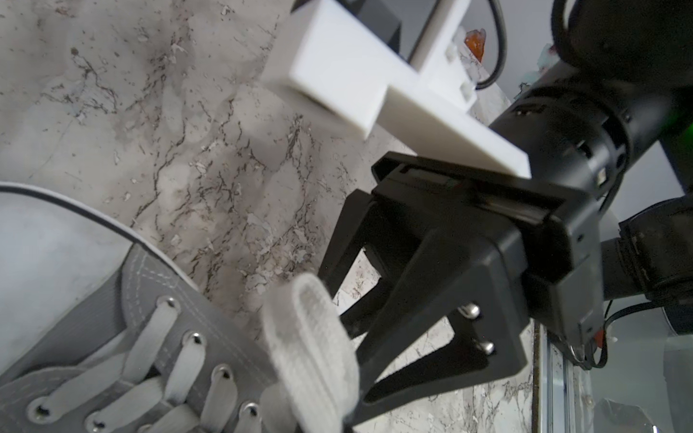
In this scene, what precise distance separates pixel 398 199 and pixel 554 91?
0.078 metres

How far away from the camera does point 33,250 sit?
9.6cm

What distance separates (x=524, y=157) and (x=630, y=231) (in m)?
0.338

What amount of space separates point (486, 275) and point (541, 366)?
0.970 feet

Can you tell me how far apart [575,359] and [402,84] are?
1.308ft

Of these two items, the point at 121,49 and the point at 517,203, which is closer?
the point at 517,203

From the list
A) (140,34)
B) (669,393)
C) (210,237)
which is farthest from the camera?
(669,393)

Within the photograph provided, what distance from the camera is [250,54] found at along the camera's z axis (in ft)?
0.825

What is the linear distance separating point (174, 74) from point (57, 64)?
0.059 m

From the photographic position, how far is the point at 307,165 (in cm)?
24.5

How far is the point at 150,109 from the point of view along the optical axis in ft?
0.608

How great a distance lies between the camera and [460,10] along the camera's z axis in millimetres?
95

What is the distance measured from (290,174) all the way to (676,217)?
36.2cm

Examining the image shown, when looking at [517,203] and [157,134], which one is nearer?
[517,203]

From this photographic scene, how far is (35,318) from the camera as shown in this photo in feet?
0.297

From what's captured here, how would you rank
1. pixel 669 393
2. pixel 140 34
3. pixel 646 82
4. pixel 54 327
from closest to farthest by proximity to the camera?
pixel 54 327, pixel 646 82, pixel 140 34, pixel 669 393

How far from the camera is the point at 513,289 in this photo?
0.368 feet

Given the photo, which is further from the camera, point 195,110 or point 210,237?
point 195,110

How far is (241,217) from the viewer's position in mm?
194

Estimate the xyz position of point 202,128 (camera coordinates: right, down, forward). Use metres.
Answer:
(-0.091, -0.051, 0.201)

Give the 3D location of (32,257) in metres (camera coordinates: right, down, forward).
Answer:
(-0.101, 0.012, 0.096)

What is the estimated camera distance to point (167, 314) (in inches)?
4.33

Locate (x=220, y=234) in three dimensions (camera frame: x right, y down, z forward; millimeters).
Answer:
(-73, 10, 182)
